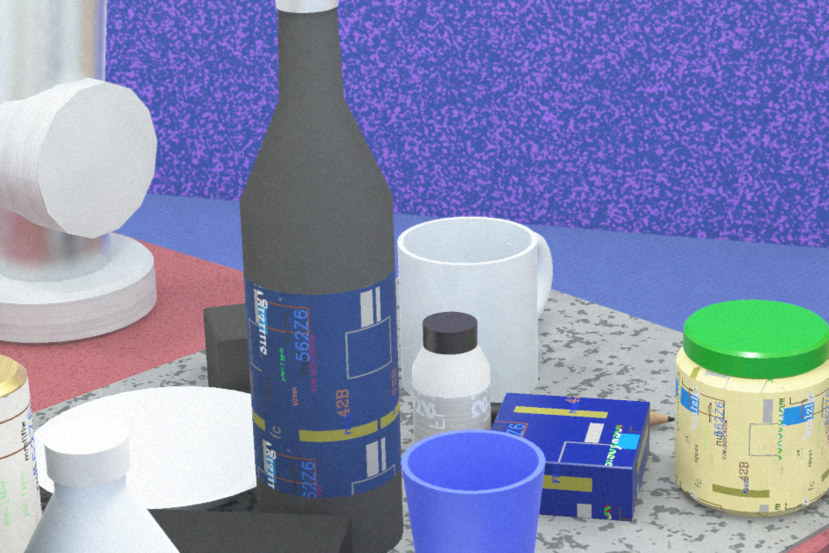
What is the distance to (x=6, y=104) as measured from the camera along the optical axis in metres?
1.33

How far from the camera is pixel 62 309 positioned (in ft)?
4.41

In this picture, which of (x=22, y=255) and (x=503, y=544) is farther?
(x=22, y=255)

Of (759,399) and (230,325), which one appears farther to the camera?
(230,325)

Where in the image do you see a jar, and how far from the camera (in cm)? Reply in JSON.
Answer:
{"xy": [753, 408], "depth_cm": 107.5}

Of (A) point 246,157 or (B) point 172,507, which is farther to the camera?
(A) point 246,157

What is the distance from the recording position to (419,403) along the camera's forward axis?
44.98 inches

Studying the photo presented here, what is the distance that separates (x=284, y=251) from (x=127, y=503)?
279 mm

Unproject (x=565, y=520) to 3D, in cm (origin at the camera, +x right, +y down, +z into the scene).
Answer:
(8.0, 12.9, 110.6)

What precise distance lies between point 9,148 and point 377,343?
0.39 m

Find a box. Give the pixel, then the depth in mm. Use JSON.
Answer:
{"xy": [583, 451], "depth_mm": 1110}

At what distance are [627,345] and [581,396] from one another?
8.3 cm

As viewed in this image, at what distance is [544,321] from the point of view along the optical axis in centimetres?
136.3

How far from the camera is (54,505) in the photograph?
744 mm

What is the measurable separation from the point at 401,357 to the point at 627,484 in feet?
0.71

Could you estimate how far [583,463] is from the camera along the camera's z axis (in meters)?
1.10

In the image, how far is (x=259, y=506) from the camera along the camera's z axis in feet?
3.55

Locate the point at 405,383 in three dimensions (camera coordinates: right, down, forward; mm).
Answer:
(-5, 65, 1265)

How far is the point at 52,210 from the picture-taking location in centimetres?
131.6
